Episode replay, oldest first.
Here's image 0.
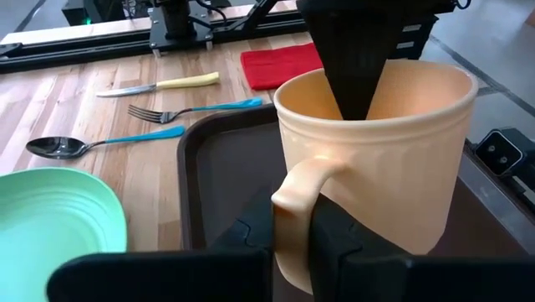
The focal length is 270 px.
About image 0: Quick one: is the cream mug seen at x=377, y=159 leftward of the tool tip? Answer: no
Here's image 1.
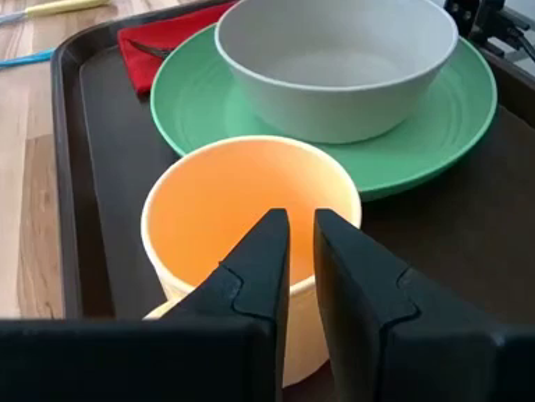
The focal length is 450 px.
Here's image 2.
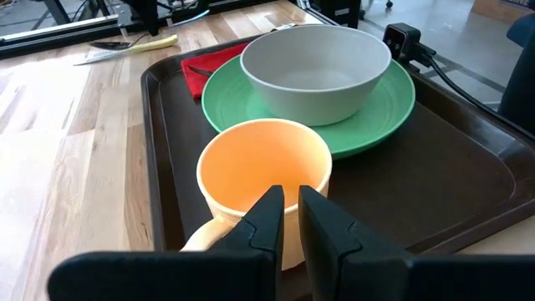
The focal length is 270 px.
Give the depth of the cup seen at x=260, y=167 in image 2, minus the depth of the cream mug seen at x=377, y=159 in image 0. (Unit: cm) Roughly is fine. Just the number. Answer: 13
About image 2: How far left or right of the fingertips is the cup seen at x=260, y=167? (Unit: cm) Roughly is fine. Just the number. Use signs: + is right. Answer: -2
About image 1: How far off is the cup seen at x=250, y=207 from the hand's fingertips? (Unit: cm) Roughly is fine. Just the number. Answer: 12
